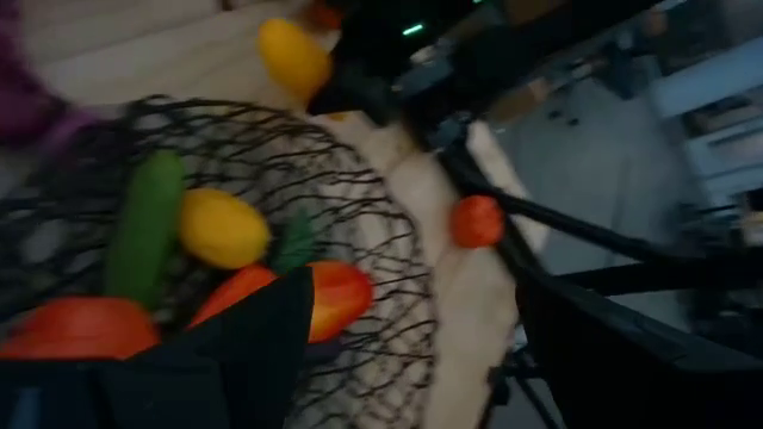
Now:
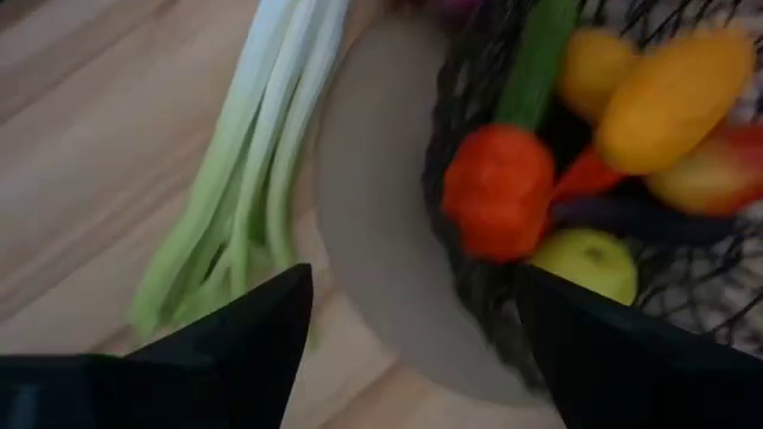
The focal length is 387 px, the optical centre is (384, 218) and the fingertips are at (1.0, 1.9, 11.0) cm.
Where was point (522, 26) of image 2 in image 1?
[129, 180]
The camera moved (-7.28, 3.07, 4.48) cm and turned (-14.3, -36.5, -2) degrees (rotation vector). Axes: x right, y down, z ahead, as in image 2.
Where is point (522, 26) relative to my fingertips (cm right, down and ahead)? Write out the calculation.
In image 1: (129, 180)
Lens distortion: small
Corrected for the turn = (129, 180) rotated by (14.3, 36.5, 2) degrees = (404, 86)
Parallax in x = 404 - 522 = -118 px
Pixels from centre = 404 - 384 = 20 px
Depth = (focal length × move right - pixels from centre × move ahead) / parallax = (387 × (-7.28) - 20 × 4.48) / (-118) = (-2817.36 - 89.6) / (-118) = -2906.96 / (-118) = 24.6 cm
Right of the camera = (x - centre x) × depth / focal length = (522 - 384) × 24.6 / 387 = 8.8 cm
Down from the camera = (y - centre y) × depth / focal length = (26 - 218) × 24.6 / 387 = -12.2 cm
Offset = (right, down, depth) - fingertips = (8.8, -12.2, 24.6) - (1.0, 1.9, 11.0) = (7.8, -14.1, 13.6) cm
Would the fingertips close on that exact spot? no
